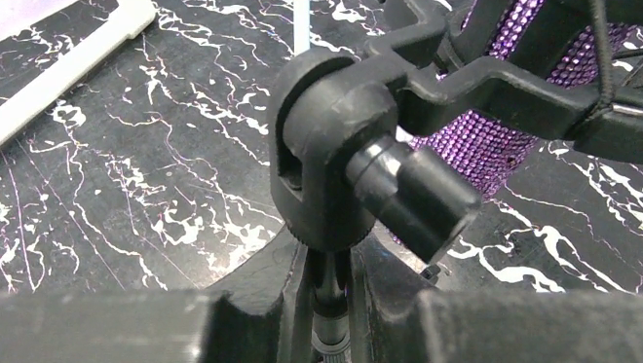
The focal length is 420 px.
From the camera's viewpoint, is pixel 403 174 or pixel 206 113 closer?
pixel 403 174

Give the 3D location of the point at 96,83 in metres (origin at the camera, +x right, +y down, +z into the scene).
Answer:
(-0.243, -0.107, 0.459)

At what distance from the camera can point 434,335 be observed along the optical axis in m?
0.04

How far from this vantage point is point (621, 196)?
0.34 metres

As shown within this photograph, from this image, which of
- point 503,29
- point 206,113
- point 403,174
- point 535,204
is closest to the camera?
point 403,174

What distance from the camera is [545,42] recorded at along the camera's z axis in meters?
0.09

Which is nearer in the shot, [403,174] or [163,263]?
[403,174]

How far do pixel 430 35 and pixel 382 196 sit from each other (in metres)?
0.04

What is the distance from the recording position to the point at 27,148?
41.8 centimetres

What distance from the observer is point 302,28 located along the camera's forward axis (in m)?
0.34

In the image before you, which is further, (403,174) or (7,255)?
(7,255)

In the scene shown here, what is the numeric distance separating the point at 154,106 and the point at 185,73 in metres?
0.05

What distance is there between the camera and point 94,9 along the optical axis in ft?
1.75

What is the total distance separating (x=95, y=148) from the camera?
41.1 cm

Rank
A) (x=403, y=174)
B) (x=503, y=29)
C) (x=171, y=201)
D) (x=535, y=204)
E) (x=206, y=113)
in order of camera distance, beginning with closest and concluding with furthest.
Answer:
(x=403, y=174) → (x=503, y=29) → (x=535, y=204) → (x=171, y=201) → (x=206, y=113)

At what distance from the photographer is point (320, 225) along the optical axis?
0.08 meters

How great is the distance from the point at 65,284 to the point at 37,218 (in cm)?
7.6

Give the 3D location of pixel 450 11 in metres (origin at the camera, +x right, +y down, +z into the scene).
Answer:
(0.150, -0.198, 0.476)

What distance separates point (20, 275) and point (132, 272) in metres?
0.09

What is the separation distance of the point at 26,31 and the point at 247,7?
0.27m

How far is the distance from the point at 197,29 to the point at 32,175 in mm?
232

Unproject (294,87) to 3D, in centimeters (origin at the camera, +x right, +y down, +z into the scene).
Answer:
(-0.4, -1.6, 6.9)

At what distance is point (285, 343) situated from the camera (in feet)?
0.22
